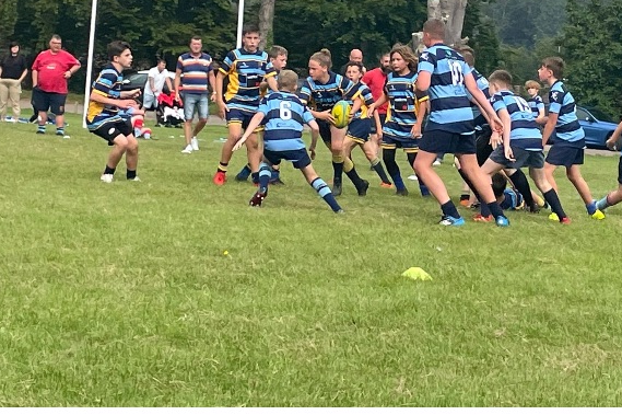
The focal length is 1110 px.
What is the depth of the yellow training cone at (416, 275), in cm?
778.1
